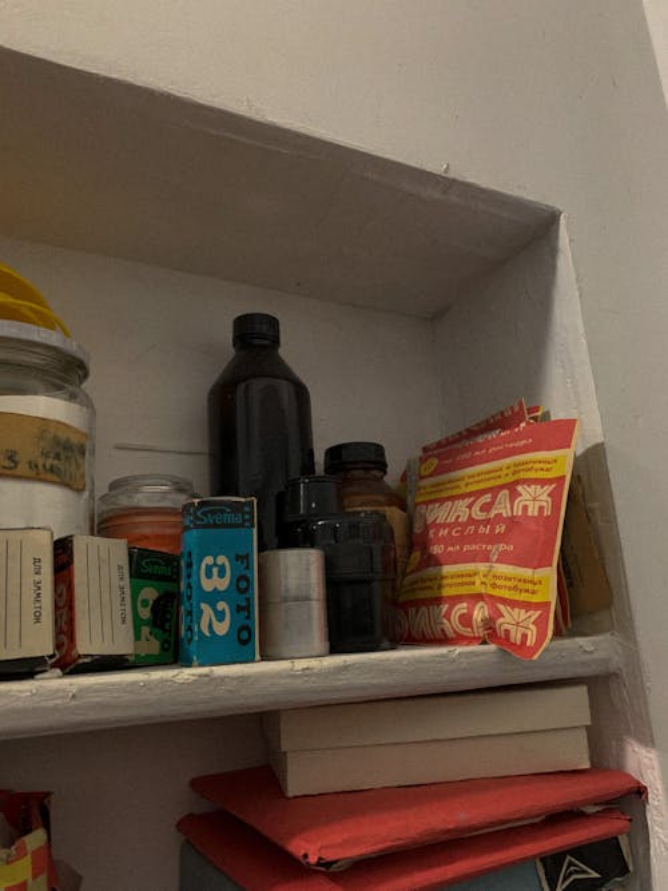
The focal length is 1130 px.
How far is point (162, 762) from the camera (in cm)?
56.9
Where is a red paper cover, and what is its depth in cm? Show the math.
Location: (400, 807)
Opposite edges: (195, 791), (640, 791)
Span in the image = 640 − 195 = 445 px
Physical span ≈ 19.4 cm
Distance = focal length × physical span ÷ span in the image = 1130 × 19.4 ÷ 445 = 49.3 cm
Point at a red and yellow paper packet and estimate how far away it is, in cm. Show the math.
Location: (488, 540)
Opposite edges: (456, 641), (525, 425)
Span in the image = √((525 − 456)² + (641 − 425)²) = 227 px
Physical span ≈ 10.9 cm
Distance = focal length × physical span ÷ span in the image = 1130 × 10.9 ÷ 227 = 54.3 cm
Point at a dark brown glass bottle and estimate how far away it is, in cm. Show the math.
Location: (259, 422)
Opposite edges: (257, 313), (262, 548)
Span in the image = √((262 − 257)² + (548 − 313)²) = 235 px
Physical span ≈ 12.0 cm
Distance = focal length × physical span ÷ span in the image = 1130 × 12.0 ÷ 235 = 57.7 cm
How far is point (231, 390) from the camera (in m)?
0.58
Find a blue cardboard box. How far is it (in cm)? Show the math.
Location: (219, 583)
Opposite edges: (217, 664), (221, 497)
Span in the image = √((221 − 217)² + (664 − 497)²) = 167 px
Physical span ≈ 6.9 cm
Distance = focal length × physical span ÷ span in the image = 1130 × 6.9 ÷ 167 = 46.7 cm
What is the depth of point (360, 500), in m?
0.58
